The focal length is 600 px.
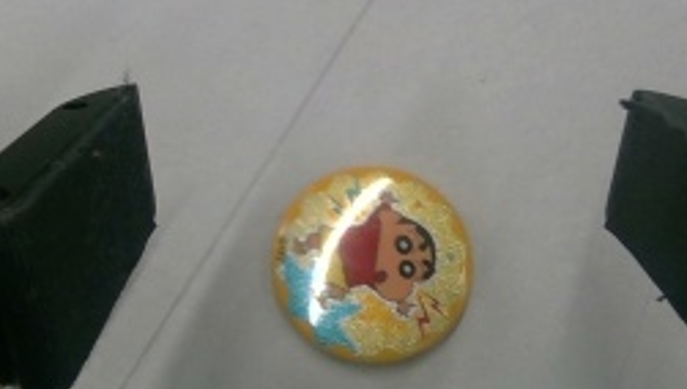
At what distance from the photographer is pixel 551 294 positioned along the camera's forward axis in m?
0.13

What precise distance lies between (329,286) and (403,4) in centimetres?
8.1

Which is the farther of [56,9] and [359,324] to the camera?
[56,9]

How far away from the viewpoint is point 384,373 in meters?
0.13

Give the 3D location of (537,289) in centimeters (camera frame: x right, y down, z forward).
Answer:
(4.4, 2.1, 13.4)

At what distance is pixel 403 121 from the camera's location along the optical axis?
0.15 meters

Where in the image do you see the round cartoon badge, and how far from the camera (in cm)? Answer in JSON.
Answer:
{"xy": [373, 264], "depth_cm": 12.8}

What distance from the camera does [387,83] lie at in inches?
5.98

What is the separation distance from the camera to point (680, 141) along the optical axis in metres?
0.08

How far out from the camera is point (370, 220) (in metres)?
0.13

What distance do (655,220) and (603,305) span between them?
5.2 centimetres

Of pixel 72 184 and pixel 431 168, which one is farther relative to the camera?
pixel 431 168

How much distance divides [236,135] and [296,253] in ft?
0.12

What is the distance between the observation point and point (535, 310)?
0.435ft

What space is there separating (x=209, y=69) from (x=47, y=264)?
3.56 inches

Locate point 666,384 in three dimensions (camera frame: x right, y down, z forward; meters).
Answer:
(0.069, 0.041, 0.128)

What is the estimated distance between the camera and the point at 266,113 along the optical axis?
0.15 meters

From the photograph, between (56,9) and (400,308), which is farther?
(56,9)
